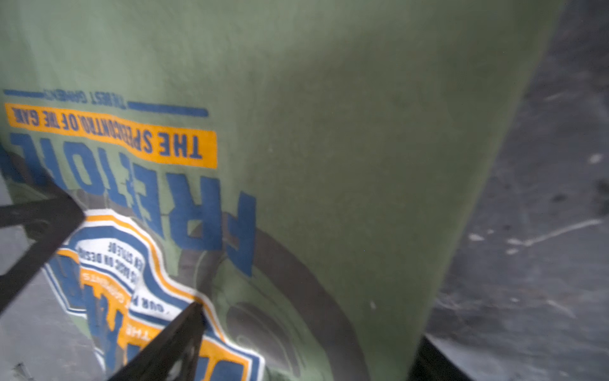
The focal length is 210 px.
what's the real distance the surface at (430,335) to the surface at (494,277)
[cm] Answer in JSON. Answer: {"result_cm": 3.5}
Which one is farther, camera-wise: the surface at (490,181) or the surface at (51,165)? Answer in JSON. Answer: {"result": "surface at (51,165)"}
Depth reading at the surface at (494,277) (cm)? Answer in JSON. Answer: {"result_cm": 7.7}
The surface at (51,165) to the surface at (490,181), how far (cm)? Answer in JSON. Answer: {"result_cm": 18.4}
Say the depth of the surface at (130,347). [cm] Answer in JSON. Answer: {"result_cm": 10.8}
How far is the surface at (496,295) away from the surface at (226,213) (cm)? Answer in JSON. Answer: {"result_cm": 10.3}
From this vantage point, how far off is the surface at (496,295) (cm)? Answer in JSON. Answer: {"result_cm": 7.8}
